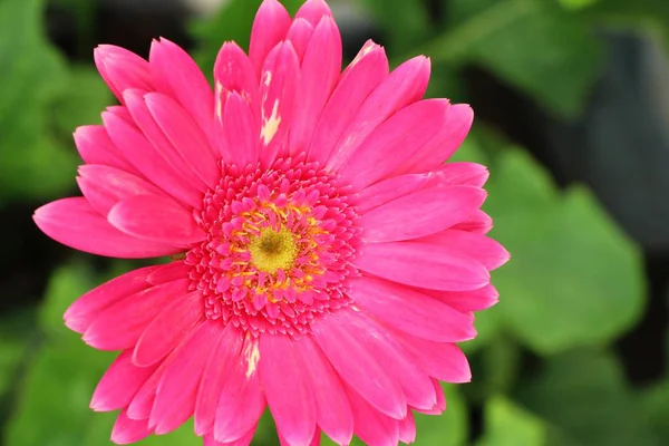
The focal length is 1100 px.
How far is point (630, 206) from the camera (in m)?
0.36
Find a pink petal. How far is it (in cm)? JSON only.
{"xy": [93, 231], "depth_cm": 18.9}
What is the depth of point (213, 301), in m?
0.21
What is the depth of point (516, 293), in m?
0.30
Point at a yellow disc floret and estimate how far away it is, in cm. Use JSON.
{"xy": [273, 250], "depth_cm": 23.5}
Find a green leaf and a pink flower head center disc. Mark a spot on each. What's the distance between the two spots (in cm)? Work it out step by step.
Green leaf: pixel (559, 261), depth: about 30.7 cm
Pink flower head center disc: pixel (274, 248), depth: about 23.5 cm
Offset across the image: about 7.6 cm
Depth offset = 30.7 - 23.5 = 7.2 cm
Total distance = sqrt(offset across the image^2 + depth offset^2) = sqrt(7.6^2 + 7.2^2) = 10.5 cm
